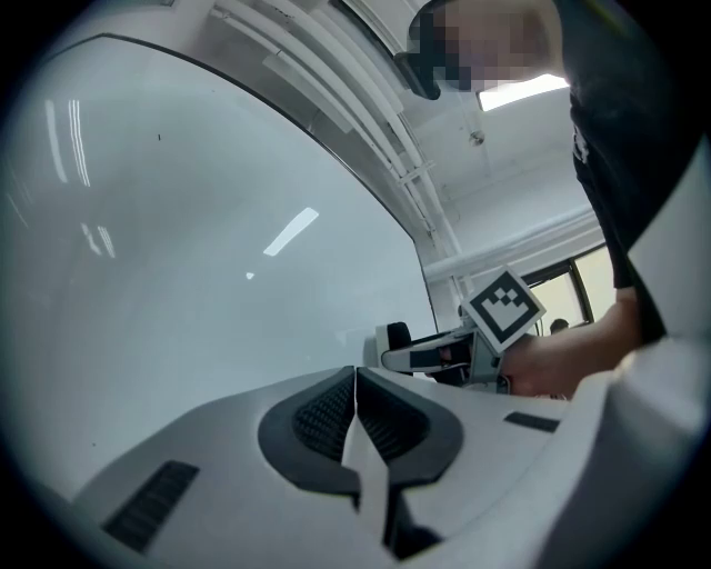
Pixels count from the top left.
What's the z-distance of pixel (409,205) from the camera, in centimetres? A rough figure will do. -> 230 centimetres
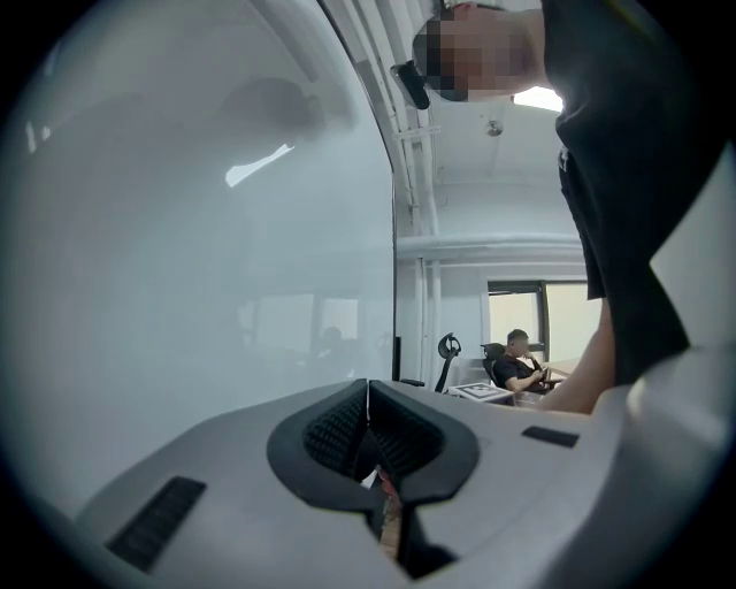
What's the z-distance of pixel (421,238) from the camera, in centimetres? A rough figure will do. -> 166 centimetres
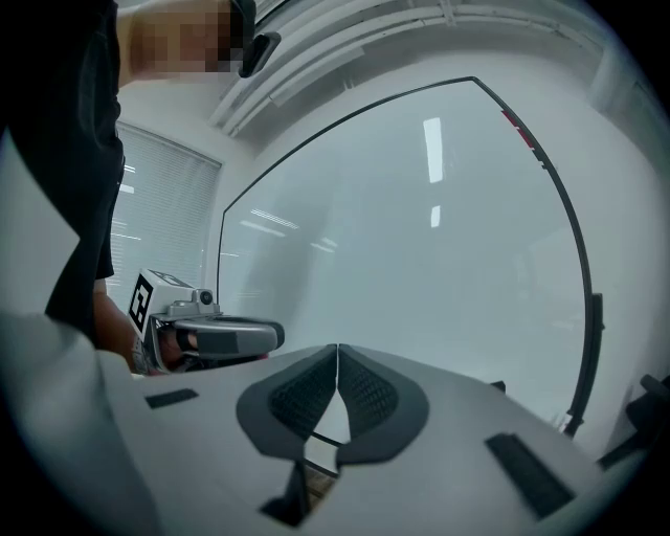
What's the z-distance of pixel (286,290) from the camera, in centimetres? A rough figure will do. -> 42 centimetres
